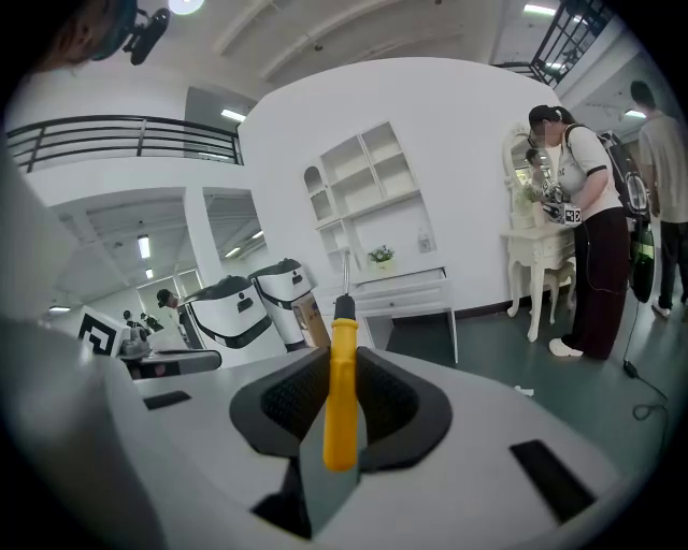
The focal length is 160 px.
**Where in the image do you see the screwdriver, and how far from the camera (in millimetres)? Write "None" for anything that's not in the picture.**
(340,397), 90mm

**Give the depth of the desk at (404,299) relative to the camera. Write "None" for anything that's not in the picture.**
766mm

